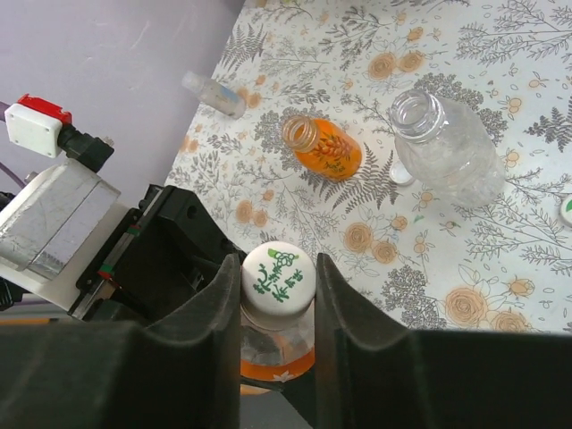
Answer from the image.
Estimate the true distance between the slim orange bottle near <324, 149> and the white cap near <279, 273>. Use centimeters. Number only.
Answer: 31.0
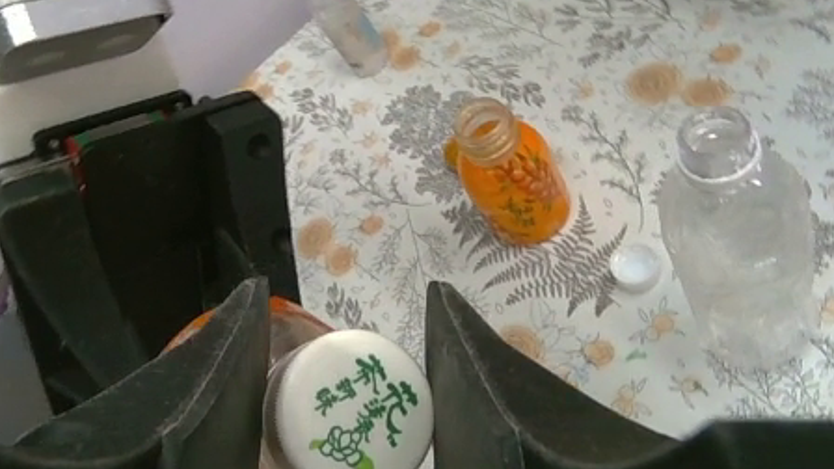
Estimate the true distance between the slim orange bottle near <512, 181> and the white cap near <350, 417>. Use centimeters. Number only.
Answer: 37.6
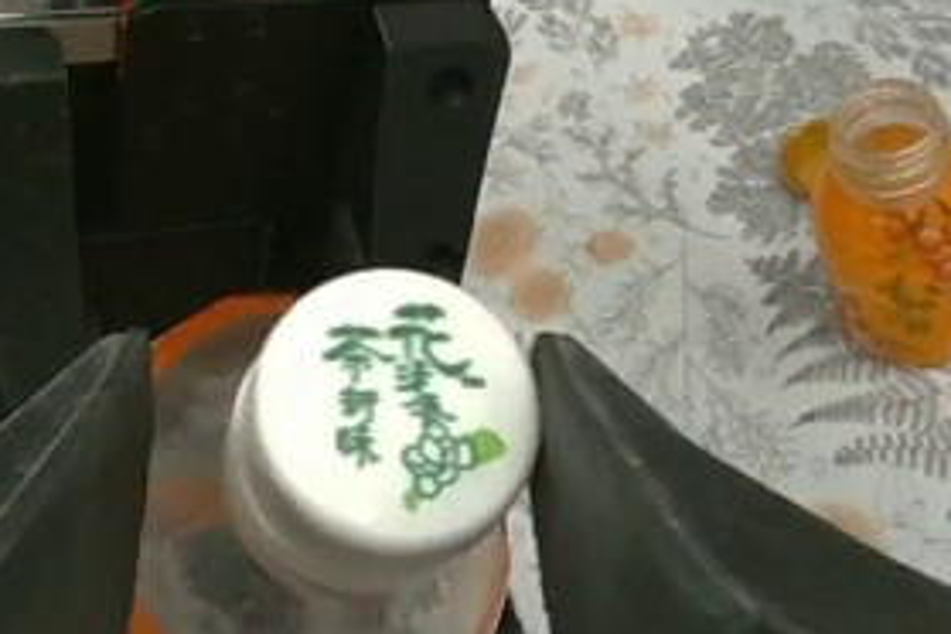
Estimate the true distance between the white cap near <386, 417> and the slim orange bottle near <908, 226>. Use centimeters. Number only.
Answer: 37.5
